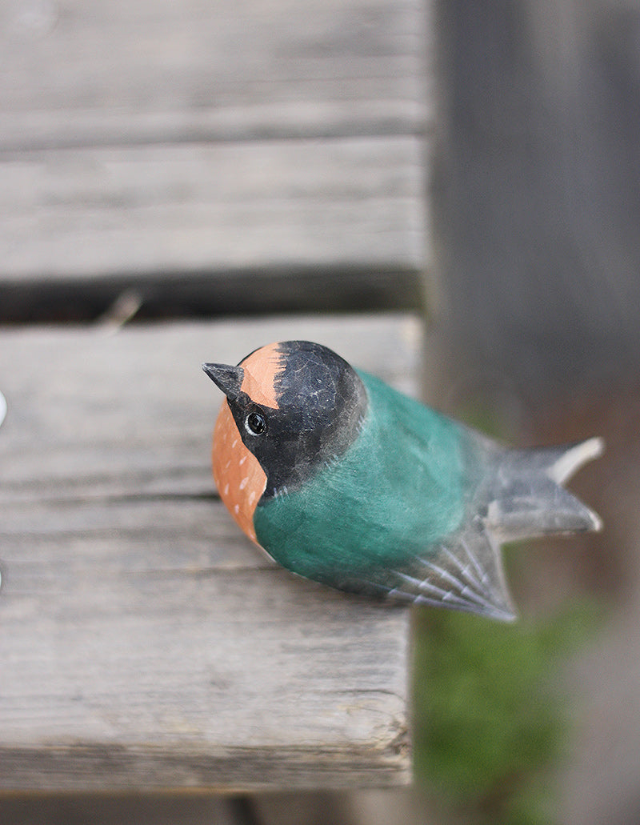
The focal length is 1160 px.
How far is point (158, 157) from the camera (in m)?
0.354
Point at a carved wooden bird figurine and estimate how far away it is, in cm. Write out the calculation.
Pixel: (381, 482)
Edges: (216, 423), (595, 529)
Apparent size = √((595 − 216)² + (529 − 423)²) = 394 px
Physical size ≈ 9.3 cm
Depth = focal length × physical size ÷ apparent size = 1160 × 9.3 ÷ 394 = 27.4 cm
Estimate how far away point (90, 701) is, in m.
0.287
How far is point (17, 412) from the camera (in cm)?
32.8
